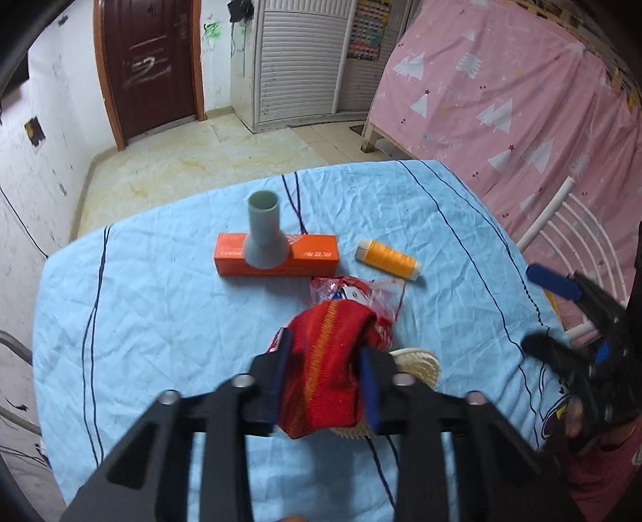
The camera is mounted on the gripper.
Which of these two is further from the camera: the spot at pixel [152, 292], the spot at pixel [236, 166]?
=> the spot at pixel [236, 166]
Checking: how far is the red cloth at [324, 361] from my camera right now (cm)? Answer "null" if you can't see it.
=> around 9.8cm
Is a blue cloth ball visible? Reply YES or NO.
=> NO
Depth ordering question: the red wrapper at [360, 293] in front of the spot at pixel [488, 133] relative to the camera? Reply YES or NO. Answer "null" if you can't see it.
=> YES
